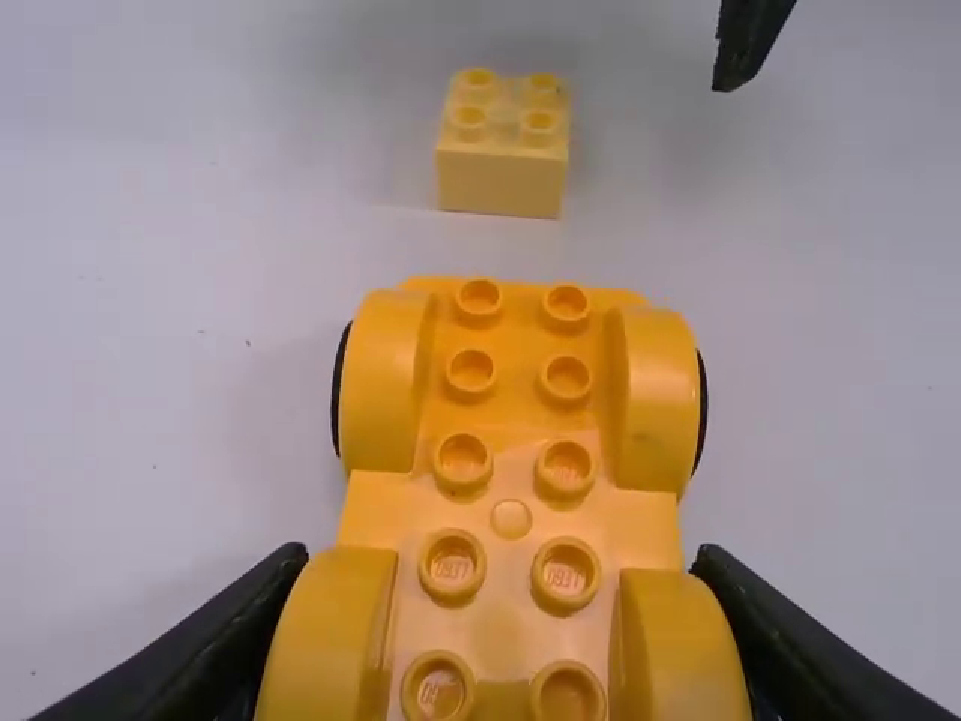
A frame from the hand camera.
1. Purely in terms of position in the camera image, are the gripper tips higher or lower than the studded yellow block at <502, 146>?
lower
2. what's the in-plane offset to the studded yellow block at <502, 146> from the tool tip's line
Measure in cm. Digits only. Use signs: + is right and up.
0.2, 5.8
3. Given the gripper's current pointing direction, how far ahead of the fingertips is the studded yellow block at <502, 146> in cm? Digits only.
7.9
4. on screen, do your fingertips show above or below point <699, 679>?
above
